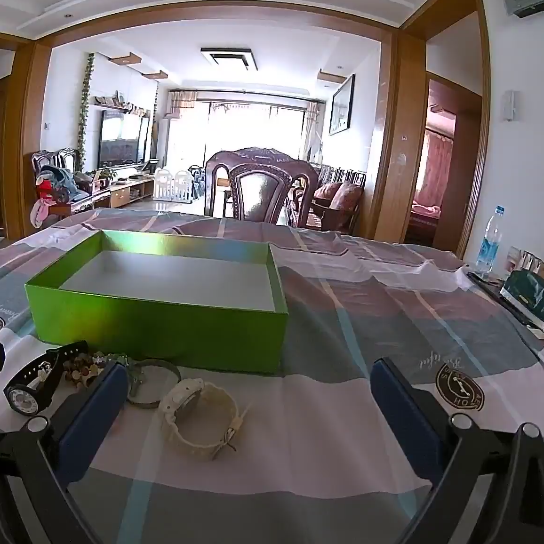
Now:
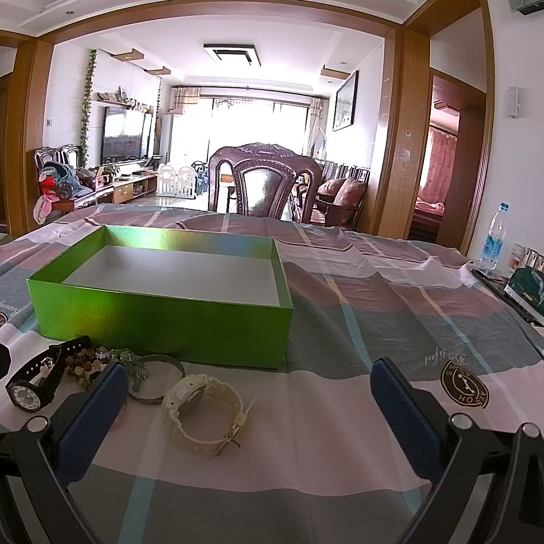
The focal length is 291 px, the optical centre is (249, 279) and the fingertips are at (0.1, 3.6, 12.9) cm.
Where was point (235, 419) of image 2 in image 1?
[231, 423]
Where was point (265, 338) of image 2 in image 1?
[260, 343]
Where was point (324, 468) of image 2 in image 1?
[318, 471]
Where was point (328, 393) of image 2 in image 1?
[323, 397]
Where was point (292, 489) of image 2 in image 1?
[287, 492]
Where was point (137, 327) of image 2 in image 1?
[134, 332]
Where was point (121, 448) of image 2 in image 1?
[119, 452]
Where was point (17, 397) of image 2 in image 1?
[15, 401]
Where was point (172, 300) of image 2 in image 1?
[168, 306]
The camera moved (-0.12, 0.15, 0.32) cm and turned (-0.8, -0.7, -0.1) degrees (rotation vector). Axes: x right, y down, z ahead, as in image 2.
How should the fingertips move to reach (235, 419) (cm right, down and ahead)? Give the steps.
In image 1: (231, 423)
Lens distortion: too large to triangulate
Depth ≈ 20.4 cm
Right of the camera ≈ -1.1 cm
Down from the camera ≈ 10.7 cm
From the fingertips = (right, down, depth) - fingertips = (-1.1, 10.7, 20.4) - (0.1, 3.6, 12.9) = (-1.2, 7.1, 7.5) cm
Between the fingers? no
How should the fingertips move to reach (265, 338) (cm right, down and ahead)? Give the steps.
In image 1: (260, 343)
Lens distortion: small
With the camera's turn undone = (260, 343) rotated by (0.8, 0.7, 0.1) degrees = (263, 339)
Parallax in x = 263 - 265 = -2 px, too small to triangulate
Depth ≈ 26.7 cm
Right of the camera = (x - centre x) × depth / focal length = (265 - 249) × 26.7 / 291 = 1.5 cm
Down from the camera = (y - centre y) × depth / focal length = (338 - 279) × 26.7 / 291 = 5.4 cm
From the fingertips = (right, down, depth) - fingertips = (1.5, 5.4, 26.7) - (0.1, 3.6, 12.9) = (1.4, 1.8, 13.8) cm
Between the fingers? no
